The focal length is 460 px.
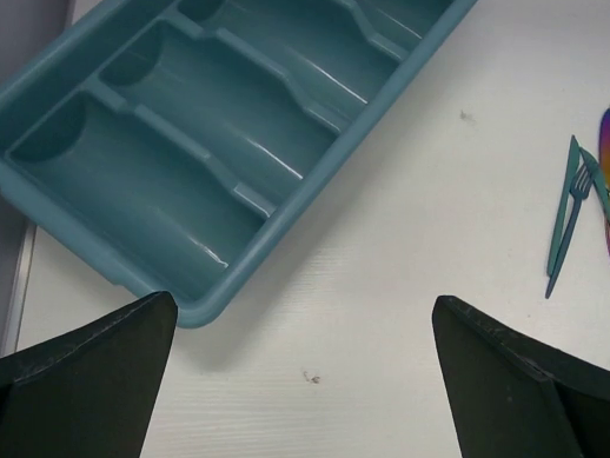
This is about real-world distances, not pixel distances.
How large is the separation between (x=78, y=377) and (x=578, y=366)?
99 mm

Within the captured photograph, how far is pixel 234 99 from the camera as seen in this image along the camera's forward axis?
20.45 inches

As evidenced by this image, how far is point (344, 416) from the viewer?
425mm

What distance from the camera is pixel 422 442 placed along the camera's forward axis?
1.373 ft

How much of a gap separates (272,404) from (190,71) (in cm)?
37.3

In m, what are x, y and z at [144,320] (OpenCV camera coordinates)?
(-0.044, 0.025, 0.127)

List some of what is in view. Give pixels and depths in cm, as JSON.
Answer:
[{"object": "teal fork", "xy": [578, 203], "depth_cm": 51.0}]

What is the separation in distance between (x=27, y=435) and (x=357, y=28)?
0.519 m

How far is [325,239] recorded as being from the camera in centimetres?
48.9

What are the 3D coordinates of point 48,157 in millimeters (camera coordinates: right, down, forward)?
(-265, -74, 486)

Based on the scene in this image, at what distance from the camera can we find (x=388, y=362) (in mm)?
445

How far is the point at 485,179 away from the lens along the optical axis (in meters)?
0.520

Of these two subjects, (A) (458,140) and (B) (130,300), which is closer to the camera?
(B) (130,300)

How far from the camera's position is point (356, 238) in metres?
0.491

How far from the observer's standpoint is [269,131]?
51.0cm

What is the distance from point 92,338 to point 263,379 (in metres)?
0.354

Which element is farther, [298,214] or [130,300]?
[130,300]

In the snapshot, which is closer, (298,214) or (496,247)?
(298,214)
